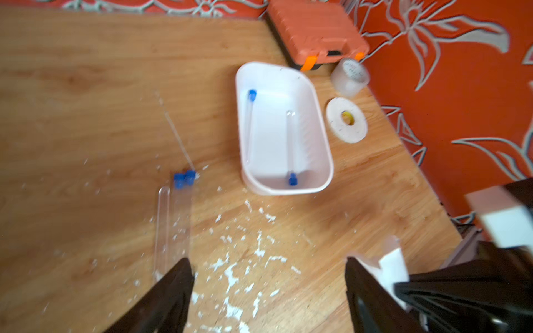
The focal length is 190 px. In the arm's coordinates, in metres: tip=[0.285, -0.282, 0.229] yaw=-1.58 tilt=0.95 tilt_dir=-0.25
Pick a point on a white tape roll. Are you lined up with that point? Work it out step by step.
White tape roll: at (350, 133)
Spot straight below the gripper: (222, 259)
Gap right in the picture ≈ 0.282 m
Gap up in the picture ≈ 0.262 m
Picture right, in the arm's axes = (cos(yaw), sin(yaw)) = (cos(-1.58), sin(-1.58)) = (-0.009, -1.000)
Picture up, in the arm's axes = (-sin(yaw), cos(yaw)) = (1.000, -0.009)
Move = gap right * picture right + gap up * picture up = 0.282 * (-0.009, -1.000) + 0.262 * (1.000, -0.009) = (0.259, -0.284) m
New position = tip + move = (0.285, -0.282) + (0.259, -0.284) = (0.544, -0.566) m
Length of the move = sqrt(0.259^2 + (-0.284)^2) = 0.384 m
Lined up (within 0.02 m)? 0.384 >= 0.02, so no
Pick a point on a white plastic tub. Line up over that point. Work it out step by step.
White plastic tub: at (286, 89)
Spot straight below the gripper: (222, 259)
Gap right in the picture ≈ 0.104 m
Gap up in the picture ≈ 0.326 m
Picture right, in the arm's axes = (cos(yaw), sin(yaw)) = (cos(-1.58), sin(-1.58)) = (-0.009, -1.000)
Picture up, in the arm's axes = (-sin(yaw), cos(yaw)) = (1.000, -0.009)
Move = gap right * picture right + gap up * picture up = 0.104 * (-0.009, -1.000) + 0.326 * (1.000, -0.009) = (0.325, -0.107) m
New position = tip + move = (0.285, -0.282) + (0.325, -0.107) = (0.610, -0.389) m
Length of the move = sqrt(0.325^2 + (-0.107)^2) = 0.342 m
Lined up already (within 0.02 m)? 0.342 >= 0.02, so no
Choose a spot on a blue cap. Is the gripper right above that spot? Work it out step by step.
Blue cap: at (293, 181)
Spot straight below the gripper: (222, 259)
Gap right in the picture ≈ 0.120 m
Gap up in the picture ≈ 0.128 m
Picture right, in the arm's axes = (cos(yaw), sin(yaw)) = (cos(-1.58), sin(-1.58)) = (-0.009, -1.000)
Picture up, in the arm's axes = (-sin(yaw), cos(yaw)) = (1.000, -0.009)
Move = gap right * picture right + gap up * picture up = 0.120 * (-0.009, -1.000) + 0.128 * (1.000, -0.009) = (0.127, -0.121) m
New position = tip + move = (0.285, -0.282) + (0.127, -0.121) = (0.412, -0.403) m
Length of the move = sqrt(0.127^2 + (-0.121)^2) = 0.175 m
Lined up (within 0.02 m)? 0.175 >= 0.02, so no
